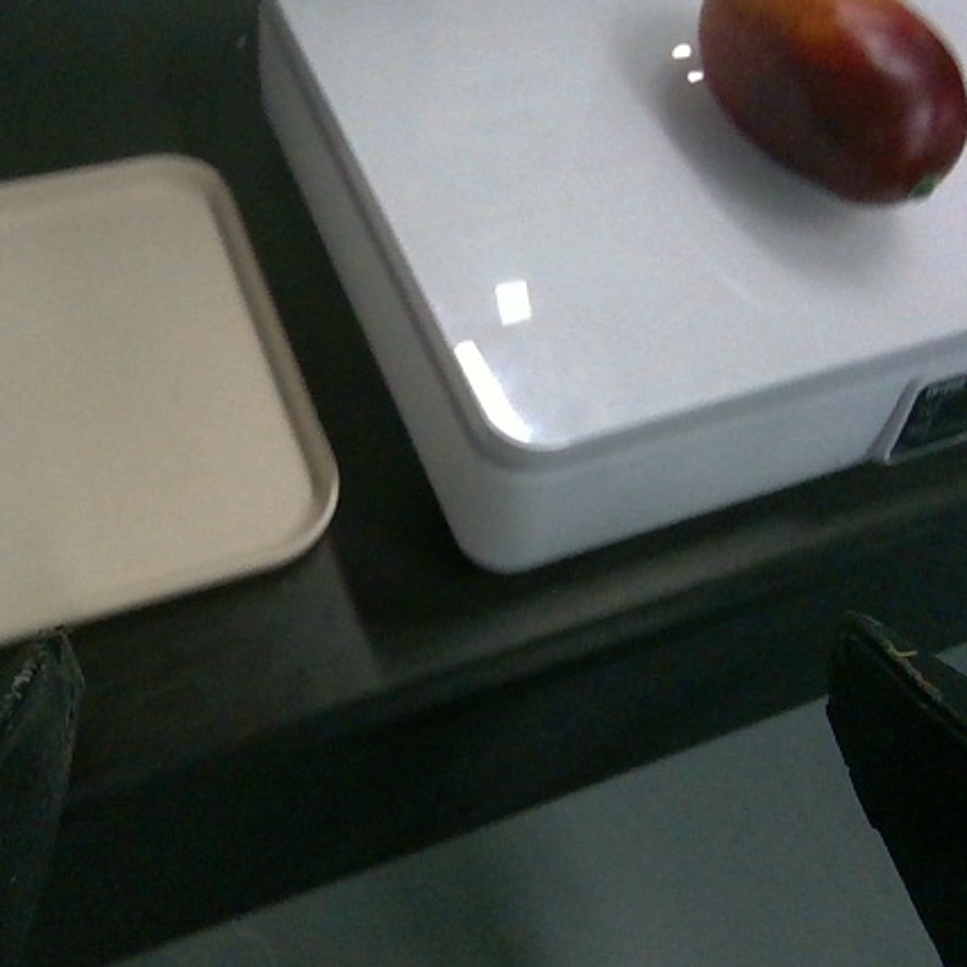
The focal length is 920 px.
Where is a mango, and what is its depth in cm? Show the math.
Location: (827, 71)
Endpoints: (701, 0), (960, 151)
Apparent span = sqrt((960 - 701)**2 + (151 - 0)**2) = 300 px
Physical span ~ 9.8 cm
Depth = focal length * physical span / apparent span = 920 * 9.8 / 300 = 30.1 cm
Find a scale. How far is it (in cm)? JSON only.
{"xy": [634, 332], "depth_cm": 28.9}
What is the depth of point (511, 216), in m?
0.32
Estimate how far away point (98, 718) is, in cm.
30.8
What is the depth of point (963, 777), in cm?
7.8
